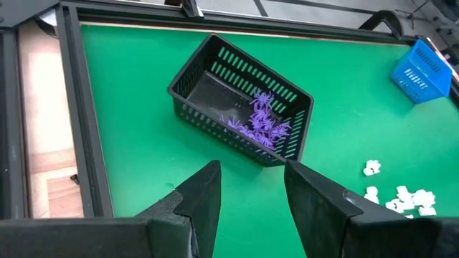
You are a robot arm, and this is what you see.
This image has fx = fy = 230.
Question: Is the black bin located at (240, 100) at a distance of less than 6 inches from the tips of the gripper fingers?
Answer: no

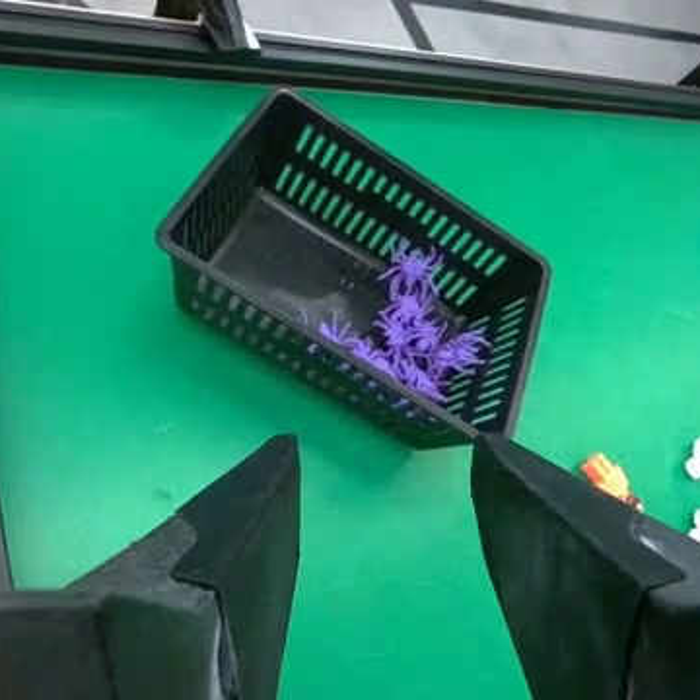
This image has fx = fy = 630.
Question: Is the black slotted plastic bin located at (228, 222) at a distance of less than 10 inches from the tips of the gripper fingers?
Answer: yes

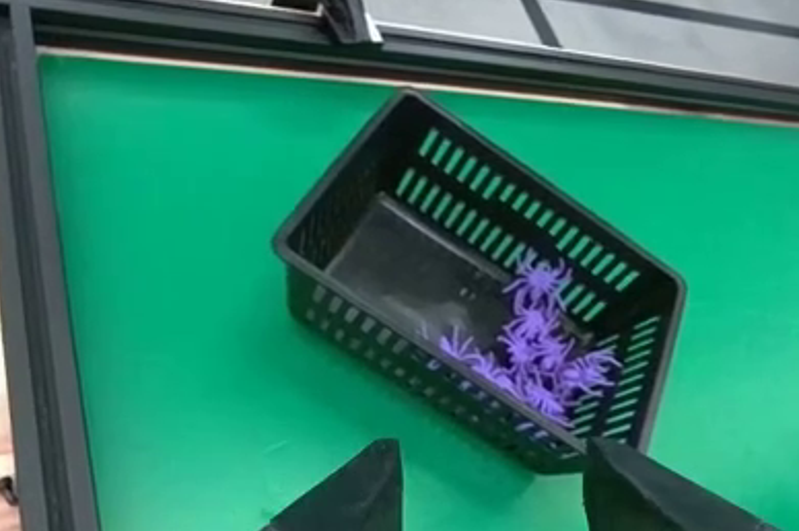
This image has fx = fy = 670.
Question: Is the black bin located at (384, 248) at a distance of less than 17 inches from the tips of the gripper fingers?
Answer: yes

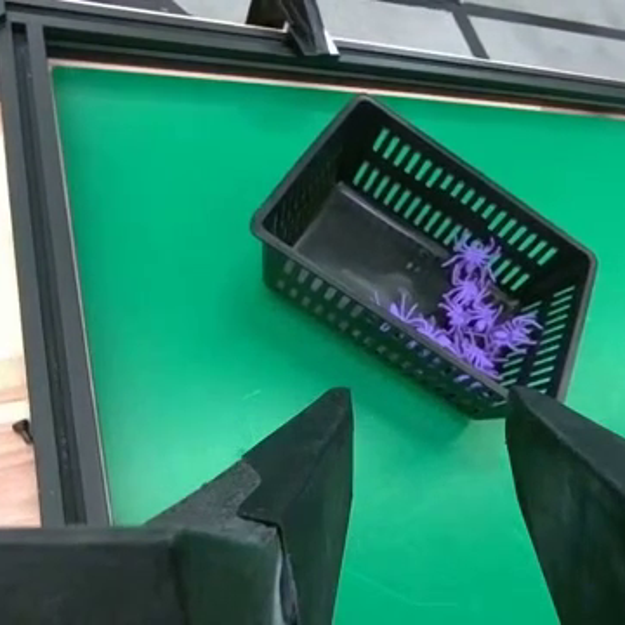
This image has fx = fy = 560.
Question: Is the black bin located at (417, 252) at a distance of less than 5 inches from the tips of the gripper fingers?
Answer: no

